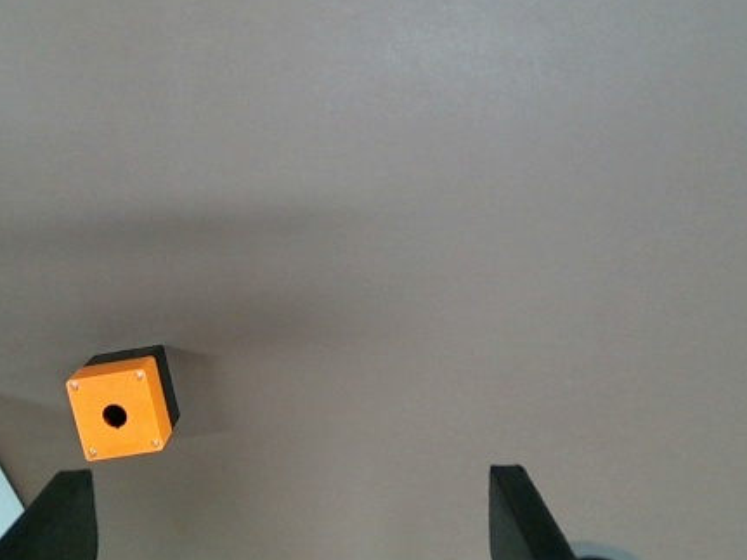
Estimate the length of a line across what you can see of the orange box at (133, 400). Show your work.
Actual span ≈ 8.7 cm
Edges: (74, 415), (172, 392)
Span in pixels = √((172 - 74)² + (415 - 392)²) = 101 px
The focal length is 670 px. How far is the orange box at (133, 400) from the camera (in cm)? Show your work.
Distance from the camera = focal length · actual span / span in pixels = 670 · 8.7 / 101 = 57.7 cm
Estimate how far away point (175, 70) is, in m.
0.597
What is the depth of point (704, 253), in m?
0.615
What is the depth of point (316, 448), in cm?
66.3
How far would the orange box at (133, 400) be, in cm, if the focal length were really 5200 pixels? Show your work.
Distance from the camera = focal length · actual span / span in pixels = 5200 · 8.7 / 101 = 447.9 cm
